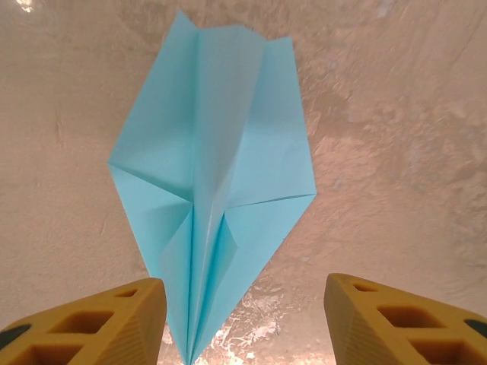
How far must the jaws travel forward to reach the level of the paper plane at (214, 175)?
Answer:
85 millimeters
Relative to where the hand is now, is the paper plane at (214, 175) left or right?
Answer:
left
